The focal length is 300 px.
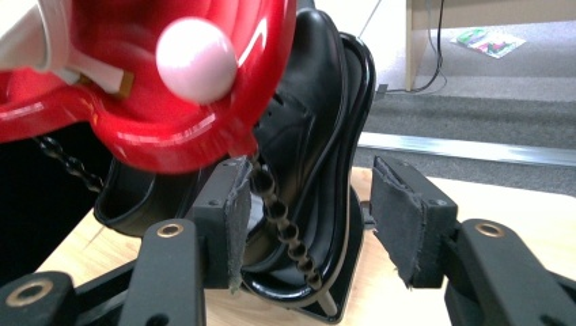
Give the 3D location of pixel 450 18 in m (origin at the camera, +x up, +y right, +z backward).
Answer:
(0.638, 0.721, -1.294)

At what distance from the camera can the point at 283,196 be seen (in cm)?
25.8

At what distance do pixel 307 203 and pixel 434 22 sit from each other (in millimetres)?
1416

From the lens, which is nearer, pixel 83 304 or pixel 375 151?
pixel 83 304

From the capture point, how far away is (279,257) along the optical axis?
10.64 inches

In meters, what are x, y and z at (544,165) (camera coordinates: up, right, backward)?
(-0.009, 1.013, -1.155)

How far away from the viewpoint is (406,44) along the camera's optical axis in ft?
4.84

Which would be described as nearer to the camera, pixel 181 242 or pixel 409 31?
pixel 181 242

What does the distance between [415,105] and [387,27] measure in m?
0.84

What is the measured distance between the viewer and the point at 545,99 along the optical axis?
1.35m

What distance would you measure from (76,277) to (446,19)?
157.7 centimetres

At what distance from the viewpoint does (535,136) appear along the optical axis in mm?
1242

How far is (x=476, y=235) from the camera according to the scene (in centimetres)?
6.5

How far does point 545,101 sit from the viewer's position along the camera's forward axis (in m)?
1.35

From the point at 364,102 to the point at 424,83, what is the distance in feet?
5.23

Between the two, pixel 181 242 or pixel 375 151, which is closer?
pixel 181 242

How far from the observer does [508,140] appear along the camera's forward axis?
4.154ft

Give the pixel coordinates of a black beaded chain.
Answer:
(283, 220)
